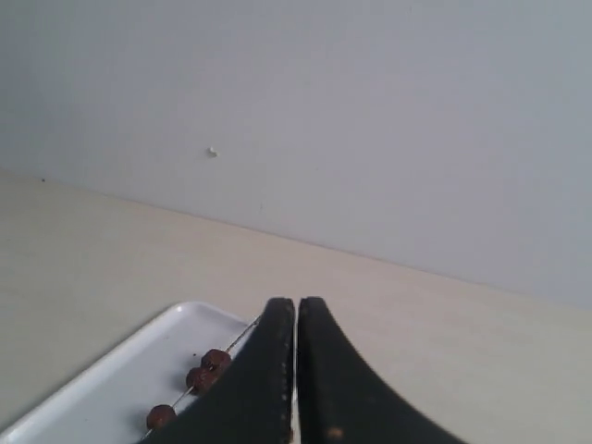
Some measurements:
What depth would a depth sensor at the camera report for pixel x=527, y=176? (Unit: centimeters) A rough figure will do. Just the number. 55
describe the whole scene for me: A pale tabletop sits against a plain light grey wall. A white tray on the left holds a few dark reddish-brown round pieces and what looks like a thin stick. A dark gripper reaches in from the bottom edge and partly blocks the view.
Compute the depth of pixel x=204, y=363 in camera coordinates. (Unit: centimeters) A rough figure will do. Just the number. 45
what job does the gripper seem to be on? Probably handling skewered food
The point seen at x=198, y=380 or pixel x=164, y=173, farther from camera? pixel x=164, y=173
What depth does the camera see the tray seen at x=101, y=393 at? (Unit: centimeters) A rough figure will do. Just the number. 44
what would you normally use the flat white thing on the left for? It looks like a tray, which is normally used for holding or carrying small items.
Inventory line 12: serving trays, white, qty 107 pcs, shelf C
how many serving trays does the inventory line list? It lists 107 pcs.
